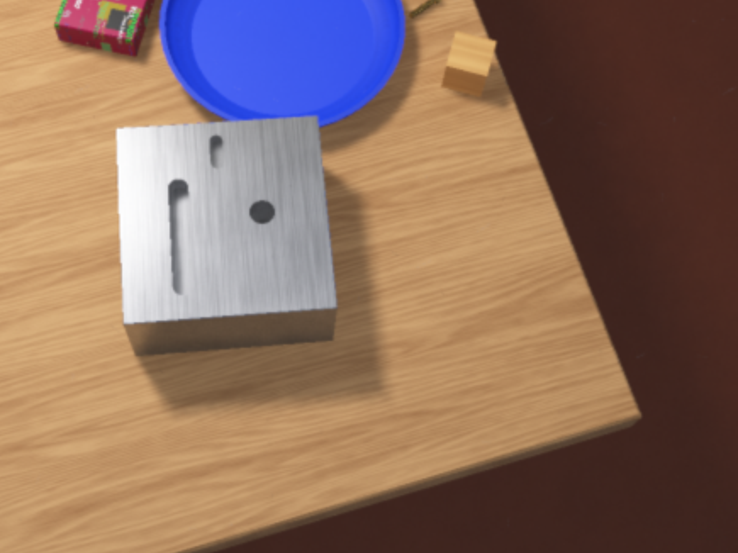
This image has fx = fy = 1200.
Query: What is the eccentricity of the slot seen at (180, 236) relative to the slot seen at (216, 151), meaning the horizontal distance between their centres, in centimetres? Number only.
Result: 6
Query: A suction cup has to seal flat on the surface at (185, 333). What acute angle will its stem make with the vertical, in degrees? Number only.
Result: 90
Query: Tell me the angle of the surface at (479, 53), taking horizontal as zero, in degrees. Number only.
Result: 0
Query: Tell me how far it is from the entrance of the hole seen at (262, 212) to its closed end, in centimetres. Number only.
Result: 3
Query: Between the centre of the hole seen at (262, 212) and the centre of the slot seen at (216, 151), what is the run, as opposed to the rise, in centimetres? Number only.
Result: 5
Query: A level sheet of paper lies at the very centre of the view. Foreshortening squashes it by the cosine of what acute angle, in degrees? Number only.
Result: 21
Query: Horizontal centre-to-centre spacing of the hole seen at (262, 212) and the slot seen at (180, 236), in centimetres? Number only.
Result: 5
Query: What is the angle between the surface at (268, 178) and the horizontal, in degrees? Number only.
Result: 0
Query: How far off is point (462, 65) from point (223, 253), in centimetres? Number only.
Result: 23
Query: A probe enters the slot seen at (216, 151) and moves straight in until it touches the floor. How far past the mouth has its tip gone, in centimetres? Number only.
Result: 1
